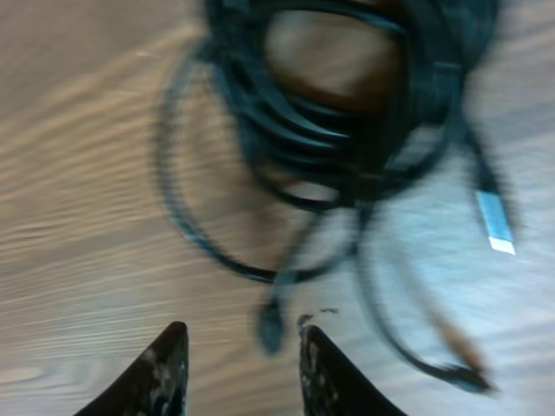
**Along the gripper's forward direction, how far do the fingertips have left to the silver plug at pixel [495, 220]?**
5.9 centimeters

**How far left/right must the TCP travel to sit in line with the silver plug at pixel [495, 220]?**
9.8 centimeters right

